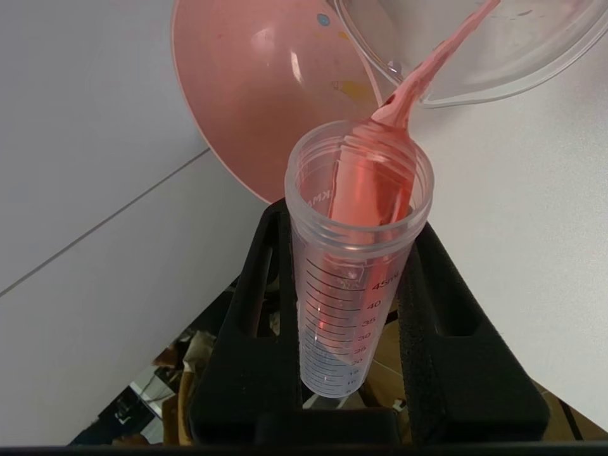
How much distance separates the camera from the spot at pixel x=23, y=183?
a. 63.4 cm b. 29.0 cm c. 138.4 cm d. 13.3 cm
b.
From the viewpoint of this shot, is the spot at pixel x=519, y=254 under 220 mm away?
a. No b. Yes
a.
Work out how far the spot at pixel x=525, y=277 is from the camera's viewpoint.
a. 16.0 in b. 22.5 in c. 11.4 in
c.
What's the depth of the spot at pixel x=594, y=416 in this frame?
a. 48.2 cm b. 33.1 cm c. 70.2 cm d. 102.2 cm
b.
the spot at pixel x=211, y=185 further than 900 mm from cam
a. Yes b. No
b.
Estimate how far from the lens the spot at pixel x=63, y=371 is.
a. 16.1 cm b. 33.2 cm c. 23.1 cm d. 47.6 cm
d.
